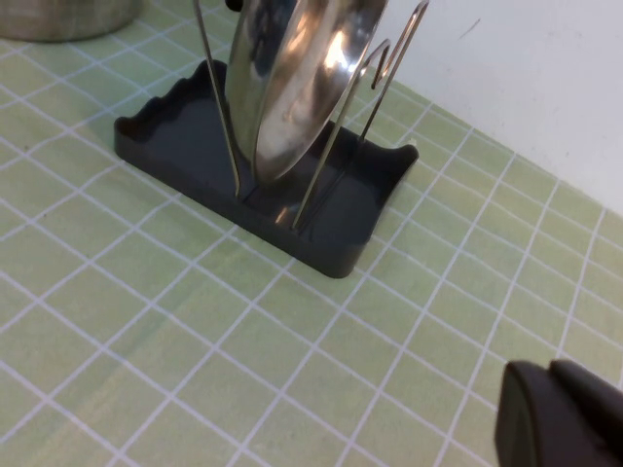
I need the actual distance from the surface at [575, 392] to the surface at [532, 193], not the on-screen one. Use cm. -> 46.8 cm
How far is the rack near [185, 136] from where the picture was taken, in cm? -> 46.3 cm
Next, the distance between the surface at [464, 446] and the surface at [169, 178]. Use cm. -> 26.2 cm
